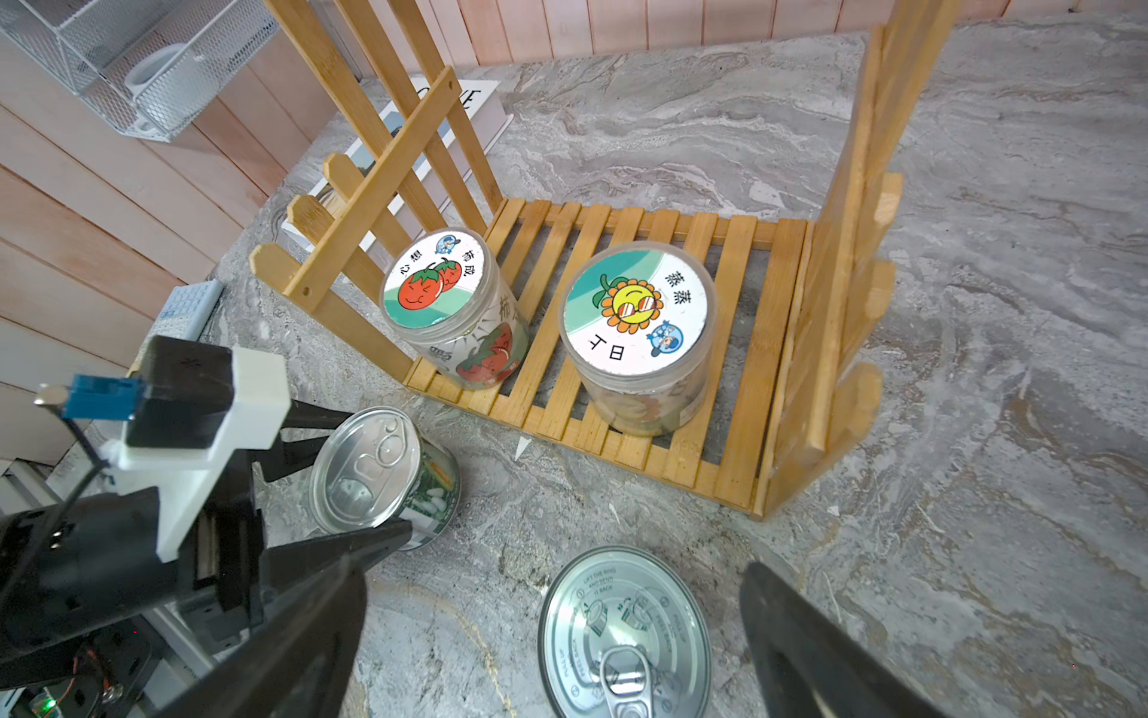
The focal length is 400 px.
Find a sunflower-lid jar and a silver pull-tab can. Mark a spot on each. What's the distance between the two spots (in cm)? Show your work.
Sunflower-lid jar: at (635, 318), depth ≈ 21.1 cm
Silver pull-tab can: at (385, 466), depth ≈ 24.6 cm
Gap across the image ≈ 16.7 cm
Depth gap = 24.6 - 21.1 = 3.5 cm
Distance = sqrt(gap across the image^2 + depth gap^2) = sqrt(16.7^2 + 3.5^2) = 17.1 cm
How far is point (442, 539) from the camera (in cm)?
30.0
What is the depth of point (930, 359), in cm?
25.8
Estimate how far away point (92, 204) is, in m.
0.481
